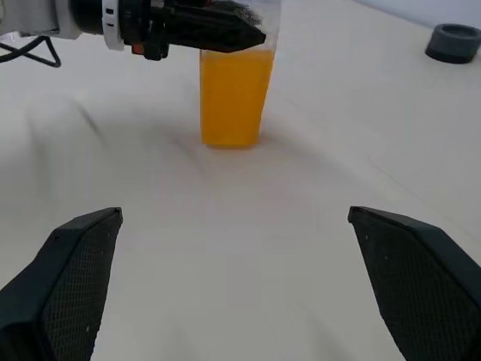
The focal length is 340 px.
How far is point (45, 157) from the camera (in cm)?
31.3
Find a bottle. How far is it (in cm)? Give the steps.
Location: (235, 78)
Endpoints: (200, 58), (272, 66)
Span in pixels = √((272 − 200)² + (66 − 58)²) = 72 px
Real span ≈ 5.8 cm
Depth = focal length × real span / span in pixels = 340 × 5.8 / 72 = 27.4 cm
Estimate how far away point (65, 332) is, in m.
0.065
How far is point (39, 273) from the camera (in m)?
0.064
